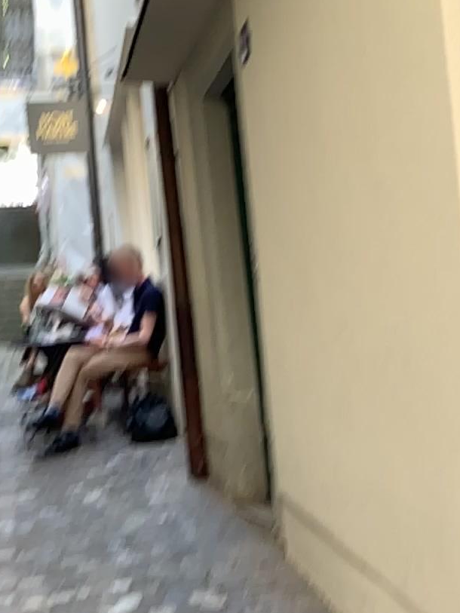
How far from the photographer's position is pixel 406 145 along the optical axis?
2902mm

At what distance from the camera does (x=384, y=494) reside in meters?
3.37

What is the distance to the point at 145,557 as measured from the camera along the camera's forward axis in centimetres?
506

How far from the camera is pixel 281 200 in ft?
14.2

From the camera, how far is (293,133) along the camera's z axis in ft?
13.4

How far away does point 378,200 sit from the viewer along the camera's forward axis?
318cm

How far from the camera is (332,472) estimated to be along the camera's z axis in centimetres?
390

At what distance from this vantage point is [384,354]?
3.25 m
